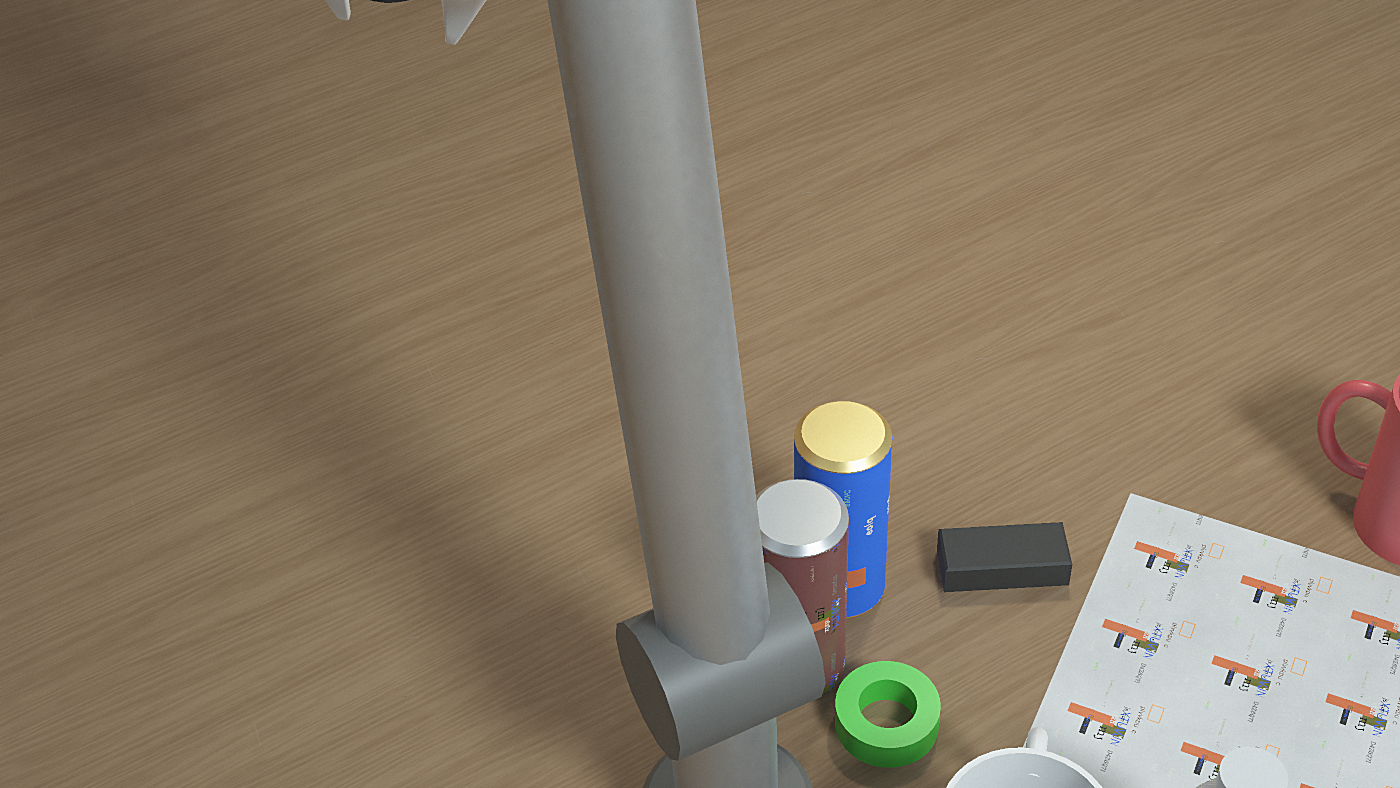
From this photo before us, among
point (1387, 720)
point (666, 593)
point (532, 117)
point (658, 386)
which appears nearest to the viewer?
point (658, 386)

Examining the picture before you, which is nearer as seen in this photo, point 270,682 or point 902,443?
point 270,682

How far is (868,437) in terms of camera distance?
999 mm

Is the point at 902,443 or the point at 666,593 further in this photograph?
the point at 902,443

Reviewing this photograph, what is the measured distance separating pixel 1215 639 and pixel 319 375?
597mm

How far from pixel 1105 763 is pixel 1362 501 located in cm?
23.8

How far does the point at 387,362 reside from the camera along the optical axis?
124.8 cm

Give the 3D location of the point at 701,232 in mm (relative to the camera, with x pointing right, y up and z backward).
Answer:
(1, 62, -708)

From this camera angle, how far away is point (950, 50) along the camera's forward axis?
1.47m

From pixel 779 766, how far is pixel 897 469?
0.25m

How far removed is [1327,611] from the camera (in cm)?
107.1

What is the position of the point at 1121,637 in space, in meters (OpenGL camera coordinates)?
(0.241, -0.139, -1.064)

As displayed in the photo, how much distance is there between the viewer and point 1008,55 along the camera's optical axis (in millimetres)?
1463

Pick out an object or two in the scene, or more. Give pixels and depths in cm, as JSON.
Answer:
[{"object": "mug", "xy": [1375, 476], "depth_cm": 107.5}, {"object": "block", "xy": [1004, 557], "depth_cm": 108.0}]

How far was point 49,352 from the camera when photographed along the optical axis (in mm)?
1268

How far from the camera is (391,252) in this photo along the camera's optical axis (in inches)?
52.23

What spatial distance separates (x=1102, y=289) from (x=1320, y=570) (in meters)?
0.27

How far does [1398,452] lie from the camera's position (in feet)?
3.43
